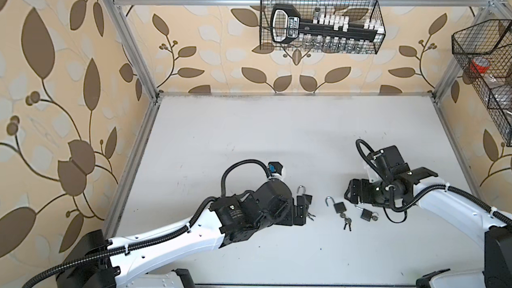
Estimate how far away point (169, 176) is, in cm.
99.9
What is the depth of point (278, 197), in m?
0.59
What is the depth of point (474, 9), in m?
0.98
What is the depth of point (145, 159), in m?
1.06
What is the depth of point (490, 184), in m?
0.98
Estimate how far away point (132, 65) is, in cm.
112.5
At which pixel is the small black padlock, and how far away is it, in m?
(339, 207), 0.916 m
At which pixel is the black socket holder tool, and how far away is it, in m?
(332, 32), 0.833 m
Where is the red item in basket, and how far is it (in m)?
(479, 65), 0.896 m
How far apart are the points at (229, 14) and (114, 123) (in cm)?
53.3
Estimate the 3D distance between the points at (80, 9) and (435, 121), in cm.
123.9
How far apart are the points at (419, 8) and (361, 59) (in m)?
0.25
